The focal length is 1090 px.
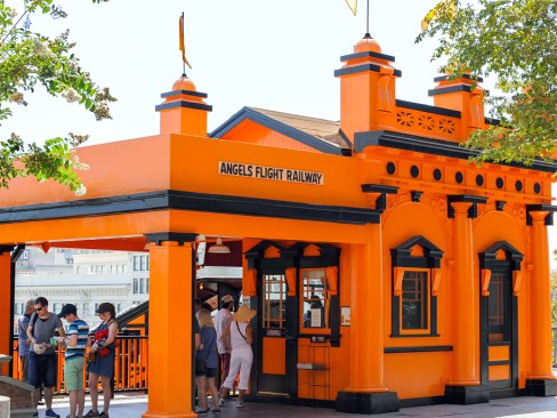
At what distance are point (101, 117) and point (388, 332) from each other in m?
7.89

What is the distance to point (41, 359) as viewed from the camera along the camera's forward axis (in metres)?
16.4

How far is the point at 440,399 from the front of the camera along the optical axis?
18844 mm

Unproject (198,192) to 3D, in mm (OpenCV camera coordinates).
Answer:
(-1138, -234, 15349)

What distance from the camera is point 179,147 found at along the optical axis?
49.9 ft

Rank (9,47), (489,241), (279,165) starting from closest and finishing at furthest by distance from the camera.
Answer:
(9,47)
(279,165)
(489,241)

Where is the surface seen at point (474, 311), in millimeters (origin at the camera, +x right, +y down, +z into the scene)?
(3478, 1815, 19308)

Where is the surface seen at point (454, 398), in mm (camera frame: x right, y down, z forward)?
(3047, 3263, 18811)

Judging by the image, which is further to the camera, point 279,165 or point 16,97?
point 279,165

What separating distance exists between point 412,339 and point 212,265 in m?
5.26

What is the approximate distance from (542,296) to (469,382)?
295 cm

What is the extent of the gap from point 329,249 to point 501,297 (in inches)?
171

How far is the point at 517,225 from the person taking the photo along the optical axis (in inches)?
815

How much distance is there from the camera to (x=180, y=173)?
1522 centimetres

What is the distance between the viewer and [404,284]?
1837cm

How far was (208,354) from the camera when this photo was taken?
17.4 metres

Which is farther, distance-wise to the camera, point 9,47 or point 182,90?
point 182,90

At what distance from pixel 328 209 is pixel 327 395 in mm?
3203

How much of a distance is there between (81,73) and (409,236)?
8557mm

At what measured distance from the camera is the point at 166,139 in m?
15.2

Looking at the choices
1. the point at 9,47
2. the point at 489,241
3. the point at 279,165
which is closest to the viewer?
the point at 9,47

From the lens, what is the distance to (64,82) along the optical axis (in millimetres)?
11095
